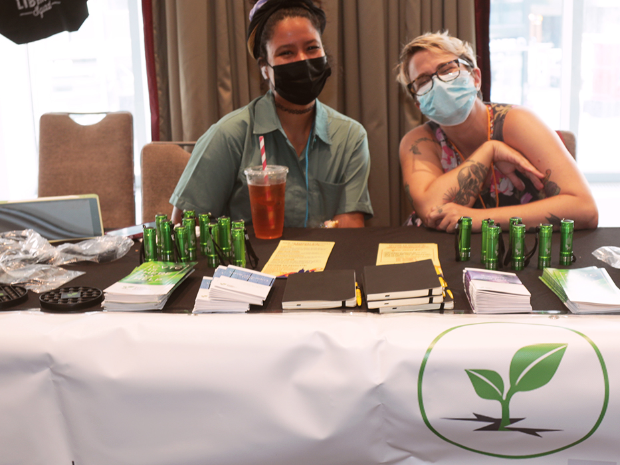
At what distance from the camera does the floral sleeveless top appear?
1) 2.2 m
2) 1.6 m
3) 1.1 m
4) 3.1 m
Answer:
1
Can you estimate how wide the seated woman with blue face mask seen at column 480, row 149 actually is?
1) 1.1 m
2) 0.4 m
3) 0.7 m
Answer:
2
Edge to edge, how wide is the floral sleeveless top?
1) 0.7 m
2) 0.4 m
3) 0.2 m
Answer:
2
